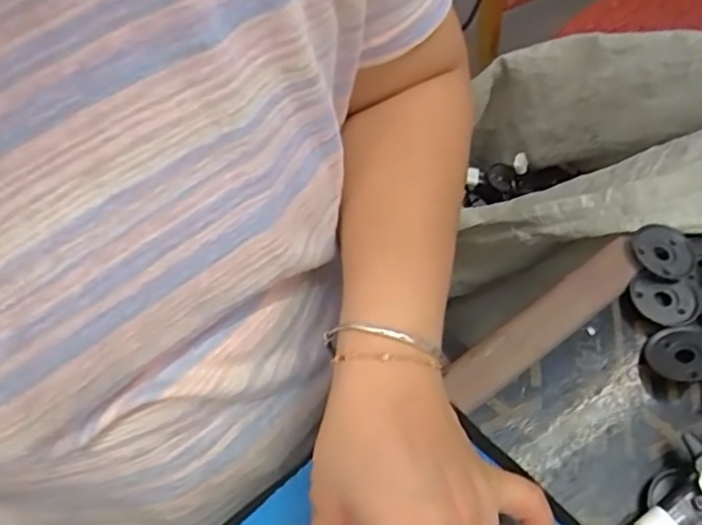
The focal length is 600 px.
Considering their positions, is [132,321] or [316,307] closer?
[132,321]

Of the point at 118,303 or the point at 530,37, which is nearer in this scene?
the point at 118,303

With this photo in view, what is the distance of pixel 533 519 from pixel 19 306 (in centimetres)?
23.4

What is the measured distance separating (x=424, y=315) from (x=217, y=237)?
10.8 cm

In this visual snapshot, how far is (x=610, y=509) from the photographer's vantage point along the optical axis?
333mm

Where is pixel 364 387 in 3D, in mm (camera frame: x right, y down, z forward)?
(6, 57, 273)

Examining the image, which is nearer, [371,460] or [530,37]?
[371,460]

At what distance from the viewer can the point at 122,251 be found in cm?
23.5

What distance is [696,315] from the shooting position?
0.38m

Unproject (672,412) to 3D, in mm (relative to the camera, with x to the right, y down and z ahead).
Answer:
(193, 90, 359)

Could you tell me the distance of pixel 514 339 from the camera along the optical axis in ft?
1.22

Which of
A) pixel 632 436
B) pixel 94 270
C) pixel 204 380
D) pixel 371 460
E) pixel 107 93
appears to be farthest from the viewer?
pixel 632 436

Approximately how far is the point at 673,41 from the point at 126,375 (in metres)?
0.60

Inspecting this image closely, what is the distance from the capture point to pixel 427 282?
1.004ft

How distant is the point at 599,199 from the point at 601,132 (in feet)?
0.95

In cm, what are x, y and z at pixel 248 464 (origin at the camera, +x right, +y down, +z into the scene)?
(-5.9, 11.7, 34.6)

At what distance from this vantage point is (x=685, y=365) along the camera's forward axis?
363 mm

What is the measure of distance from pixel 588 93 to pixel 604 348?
434 millimetres

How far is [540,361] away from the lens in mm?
373

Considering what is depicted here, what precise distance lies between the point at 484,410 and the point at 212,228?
202 mm

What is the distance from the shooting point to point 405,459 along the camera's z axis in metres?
0.26

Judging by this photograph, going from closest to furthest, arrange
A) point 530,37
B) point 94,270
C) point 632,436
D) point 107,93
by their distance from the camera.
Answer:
1. point 107,93
2. point 94,270
3. point 632,436
4. point 530,37

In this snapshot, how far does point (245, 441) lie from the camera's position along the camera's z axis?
341 millimetres
